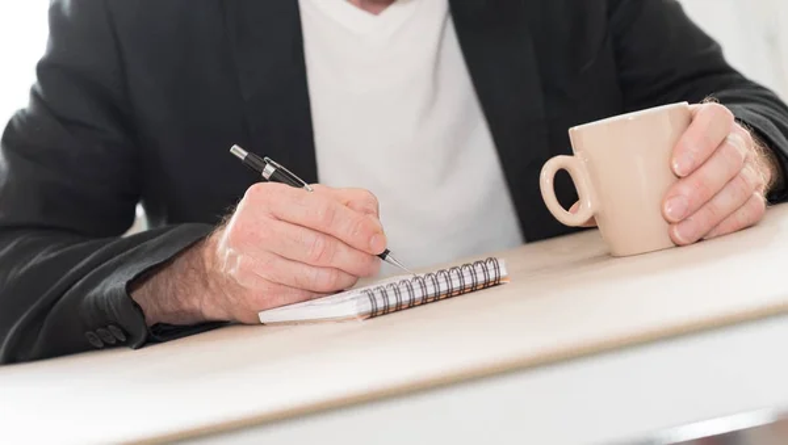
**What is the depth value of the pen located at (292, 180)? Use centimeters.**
I'd say 103 centimeters.

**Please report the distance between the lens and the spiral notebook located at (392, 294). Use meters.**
It's about 0.88 meters away.

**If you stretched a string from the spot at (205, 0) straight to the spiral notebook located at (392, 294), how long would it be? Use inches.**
That's roughly 18 inches.

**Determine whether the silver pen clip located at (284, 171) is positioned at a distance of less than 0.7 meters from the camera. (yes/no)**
no

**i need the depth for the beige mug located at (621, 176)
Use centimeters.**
Roughly 93 centimeters from the viewpoint.

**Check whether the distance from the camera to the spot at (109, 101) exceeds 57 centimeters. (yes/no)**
yes

